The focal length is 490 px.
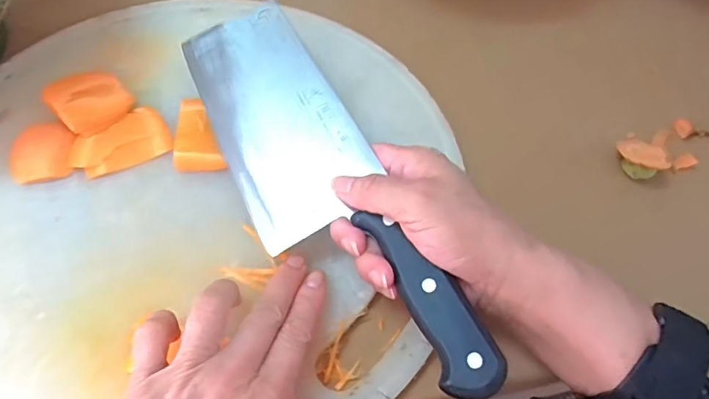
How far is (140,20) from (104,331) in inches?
9.75

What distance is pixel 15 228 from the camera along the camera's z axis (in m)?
0.291

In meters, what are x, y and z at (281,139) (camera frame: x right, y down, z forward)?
(-0.046, -0.038, 0.306)

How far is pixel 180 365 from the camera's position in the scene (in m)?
0.217

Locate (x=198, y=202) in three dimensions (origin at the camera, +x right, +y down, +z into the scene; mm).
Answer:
(-97, 2, 303)

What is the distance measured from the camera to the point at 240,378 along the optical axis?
0.216 meters

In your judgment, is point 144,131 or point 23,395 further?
point 144,131

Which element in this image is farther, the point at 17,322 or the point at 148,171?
the point at 148,171

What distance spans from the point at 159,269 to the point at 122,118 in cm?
11.8

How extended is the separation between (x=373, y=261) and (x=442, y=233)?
0.041 m

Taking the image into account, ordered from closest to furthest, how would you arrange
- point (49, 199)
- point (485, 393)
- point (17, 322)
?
point (485, 393), point (17, 322), point (49, 199)

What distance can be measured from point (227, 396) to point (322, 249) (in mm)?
112

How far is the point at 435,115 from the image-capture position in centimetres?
35.6

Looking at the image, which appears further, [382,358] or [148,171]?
[148,171]

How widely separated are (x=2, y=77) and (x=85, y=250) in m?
0.160

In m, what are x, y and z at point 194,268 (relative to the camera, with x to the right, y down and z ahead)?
(-0.093, 0.041, 0.283)

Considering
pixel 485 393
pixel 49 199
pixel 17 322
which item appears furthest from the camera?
pixel 49 199

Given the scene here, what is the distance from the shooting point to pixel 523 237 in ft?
0.803

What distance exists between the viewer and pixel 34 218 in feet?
0.969

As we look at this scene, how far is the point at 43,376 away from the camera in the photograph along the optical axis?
248 mm

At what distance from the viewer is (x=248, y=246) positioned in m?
0.292

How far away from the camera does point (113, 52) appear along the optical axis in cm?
36.5

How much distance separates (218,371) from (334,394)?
0.071 metres
